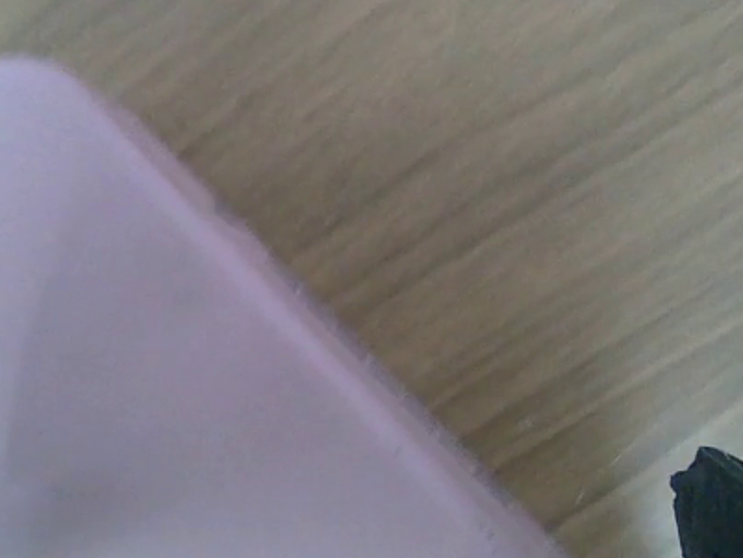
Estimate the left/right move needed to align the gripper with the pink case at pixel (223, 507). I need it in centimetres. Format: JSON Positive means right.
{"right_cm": -1.5}

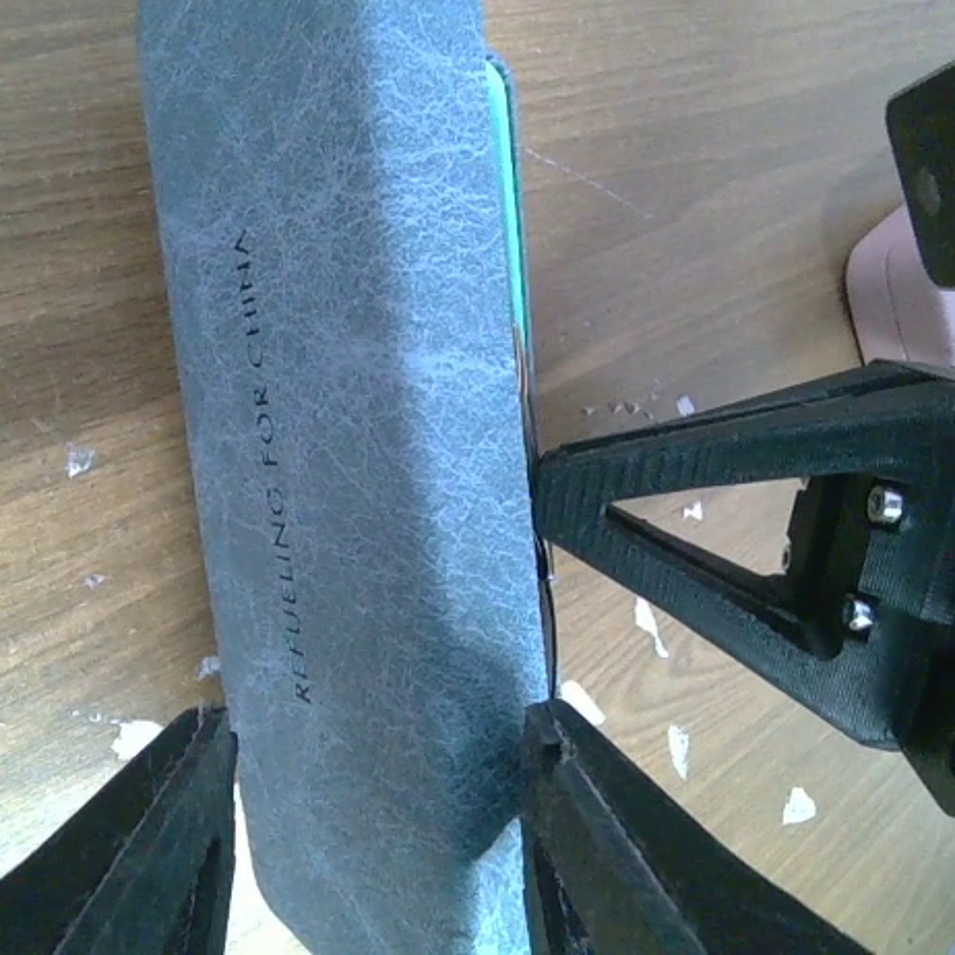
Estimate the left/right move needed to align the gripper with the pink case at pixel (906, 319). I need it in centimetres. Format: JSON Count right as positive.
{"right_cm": 17.4}

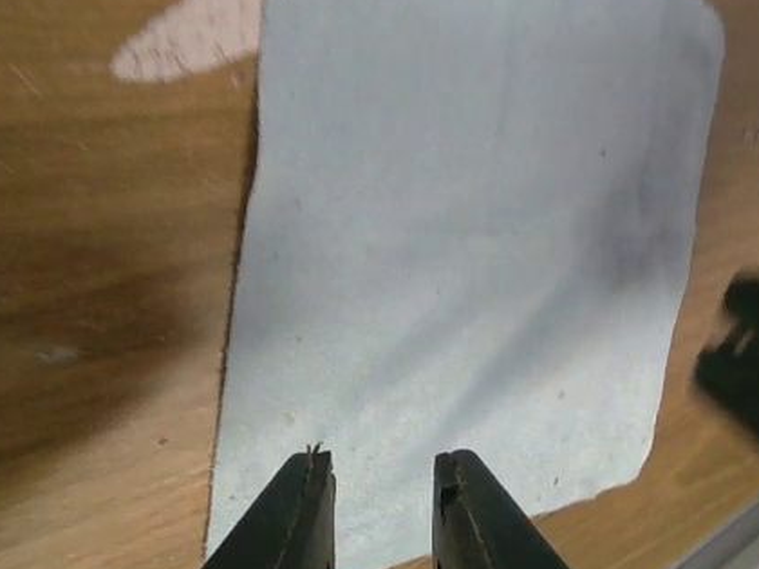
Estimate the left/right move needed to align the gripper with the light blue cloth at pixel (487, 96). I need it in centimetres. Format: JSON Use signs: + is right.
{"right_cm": 2.1}

